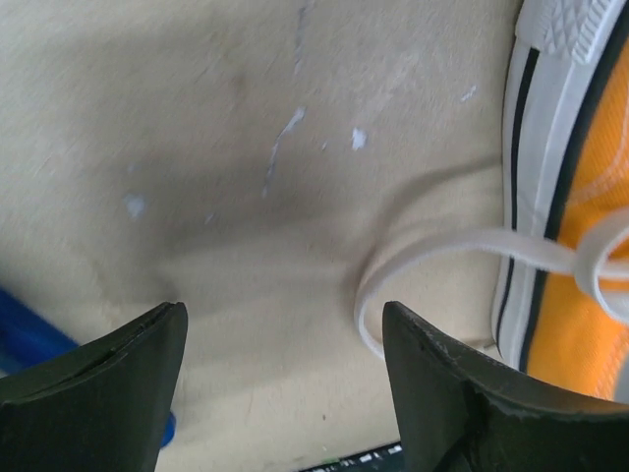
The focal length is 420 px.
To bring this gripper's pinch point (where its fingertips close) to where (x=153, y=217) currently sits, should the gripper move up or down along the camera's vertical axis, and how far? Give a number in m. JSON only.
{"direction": "up", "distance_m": 0.032}

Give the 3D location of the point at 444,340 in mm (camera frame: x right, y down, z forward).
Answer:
(32, 26, 105)

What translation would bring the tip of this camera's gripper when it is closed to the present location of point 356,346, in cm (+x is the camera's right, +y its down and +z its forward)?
(3.1, 2.6, 5.2)

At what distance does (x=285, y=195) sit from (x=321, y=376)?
0.364ft

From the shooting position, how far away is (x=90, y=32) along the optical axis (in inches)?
3.71

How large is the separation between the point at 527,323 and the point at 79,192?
0.169 metres

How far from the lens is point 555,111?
0.118m

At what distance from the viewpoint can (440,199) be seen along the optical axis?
0.505ft

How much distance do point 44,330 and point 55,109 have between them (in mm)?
80

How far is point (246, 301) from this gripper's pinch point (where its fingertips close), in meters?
0.021

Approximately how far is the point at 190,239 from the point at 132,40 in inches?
2.41

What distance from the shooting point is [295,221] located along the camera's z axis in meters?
0.143

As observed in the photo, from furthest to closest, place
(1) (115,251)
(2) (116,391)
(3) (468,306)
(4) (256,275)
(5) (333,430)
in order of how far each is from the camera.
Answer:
(5) (333,430), (3) (468,306), (4) (256,275), (1) (115,251), (2) (116,391)

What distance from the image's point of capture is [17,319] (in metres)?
0.134

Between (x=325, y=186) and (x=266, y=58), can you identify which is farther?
(x=325, y=186)

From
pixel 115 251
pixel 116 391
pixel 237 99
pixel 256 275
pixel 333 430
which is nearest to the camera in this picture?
pixel 116 391

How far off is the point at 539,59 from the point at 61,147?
0.130m

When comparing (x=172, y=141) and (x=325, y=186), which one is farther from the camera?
(x=325, y=186)

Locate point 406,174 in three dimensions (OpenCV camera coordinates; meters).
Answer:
(0.031, -0.021, 0.143)

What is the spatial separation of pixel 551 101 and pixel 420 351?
0.255 ft

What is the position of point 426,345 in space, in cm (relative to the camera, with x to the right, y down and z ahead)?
(2.6, 2.6, 10.1)

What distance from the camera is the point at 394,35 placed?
0.113 m

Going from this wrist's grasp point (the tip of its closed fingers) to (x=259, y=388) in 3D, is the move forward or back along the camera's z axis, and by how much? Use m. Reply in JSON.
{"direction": "forward", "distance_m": 0.055}

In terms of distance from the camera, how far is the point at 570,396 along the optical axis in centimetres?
7.2

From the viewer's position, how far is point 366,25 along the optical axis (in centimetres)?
10.9

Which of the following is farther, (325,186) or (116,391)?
(325,186)

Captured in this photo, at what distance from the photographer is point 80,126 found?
106 millimetres
